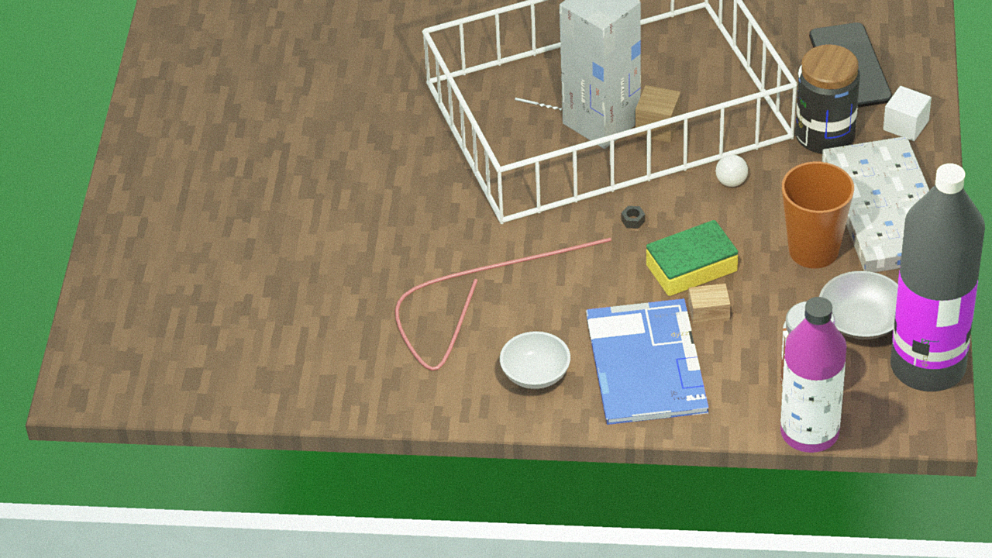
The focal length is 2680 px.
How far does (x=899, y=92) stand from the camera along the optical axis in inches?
133.19

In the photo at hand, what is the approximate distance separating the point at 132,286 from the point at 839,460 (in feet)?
2.898

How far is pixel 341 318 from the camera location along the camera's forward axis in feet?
10.546

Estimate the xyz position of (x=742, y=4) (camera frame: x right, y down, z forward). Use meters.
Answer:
(0.316, -0.352, 3.432)

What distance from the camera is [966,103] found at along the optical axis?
4.370m

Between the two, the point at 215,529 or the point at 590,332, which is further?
the point at 590,332

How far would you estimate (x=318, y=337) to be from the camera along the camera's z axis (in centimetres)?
319.4

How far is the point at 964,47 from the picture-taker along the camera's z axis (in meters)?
4.462

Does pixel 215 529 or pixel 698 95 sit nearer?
pixel 215 529

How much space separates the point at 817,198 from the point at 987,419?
2.644ft

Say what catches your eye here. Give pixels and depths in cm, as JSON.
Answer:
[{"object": "book", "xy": [646, 362], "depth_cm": 313.4}, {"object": "box", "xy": [600, 66], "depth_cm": 329.6}]

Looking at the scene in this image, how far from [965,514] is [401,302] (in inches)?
39.79

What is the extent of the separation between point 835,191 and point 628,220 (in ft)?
0.844

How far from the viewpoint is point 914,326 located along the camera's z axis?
3032 millimetres

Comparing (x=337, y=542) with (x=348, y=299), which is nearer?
(x=337, y=542)

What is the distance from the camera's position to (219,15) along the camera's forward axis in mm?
3600

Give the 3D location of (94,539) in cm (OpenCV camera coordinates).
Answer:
(-42.8, 27.8, 286.1)

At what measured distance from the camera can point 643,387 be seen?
310.7 centimetres
